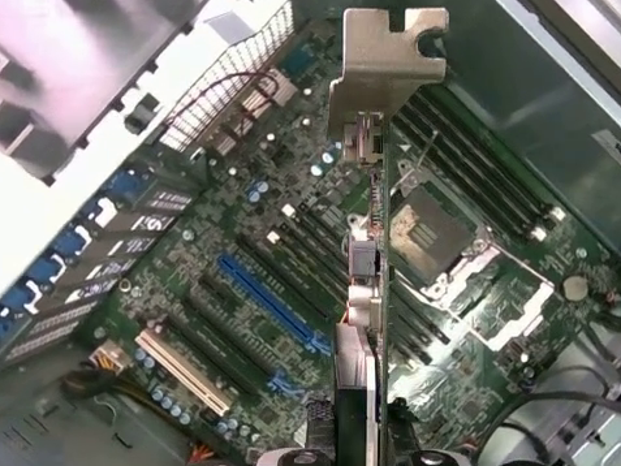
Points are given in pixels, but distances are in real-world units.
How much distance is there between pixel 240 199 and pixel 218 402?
0.151 metres

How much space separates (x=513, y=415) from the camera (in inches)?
15.49

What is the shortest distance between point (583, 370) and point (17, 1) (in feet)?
1.708

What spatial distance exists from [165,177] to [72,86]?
0.551 feet

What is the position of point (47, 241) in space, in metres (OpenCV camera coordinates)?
(-0.120, 0.004, 0.239)

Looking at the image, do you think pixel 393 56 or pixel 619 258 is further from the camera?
pixel 619 258

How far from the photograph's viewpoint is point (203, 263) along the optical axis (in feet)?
1.273

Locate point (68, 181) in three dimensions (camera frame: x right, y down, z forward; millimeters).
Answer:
(-110, -23, 238)

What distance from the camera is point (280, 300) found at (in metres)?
0.386

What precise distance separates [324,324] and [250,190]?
0.377 feet

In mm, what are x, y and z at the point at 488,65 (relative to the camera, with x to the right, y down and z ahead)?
(106, -100, 305)

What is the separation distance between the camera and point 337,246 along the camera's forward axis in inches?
15.15

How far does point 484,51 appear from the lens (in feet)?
0.962

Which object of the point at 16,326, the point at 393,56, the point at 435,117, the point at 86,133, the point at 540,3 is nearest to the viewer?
the point at 393,56

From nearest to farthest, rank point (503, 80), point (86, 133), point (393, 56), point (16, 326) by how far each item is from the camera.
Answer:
point (393, 56) → point (16, 326) → point (503, 80) → point (86, 133)

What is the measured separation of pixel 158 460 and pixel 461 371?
9.02 inches

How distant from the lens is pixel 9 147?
367 mm

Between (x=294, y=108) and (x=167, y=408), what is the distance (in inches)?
9.56

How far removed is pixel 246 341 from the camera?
38.7 cm

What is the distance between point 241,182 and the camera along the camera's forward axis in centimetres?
38.8

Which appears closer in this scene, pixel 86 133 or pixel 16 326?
pixel 16 326

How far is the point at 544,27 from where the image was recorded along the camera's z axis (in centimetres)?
23.5

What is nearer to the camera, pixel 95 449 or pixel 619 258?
pixel 95 449
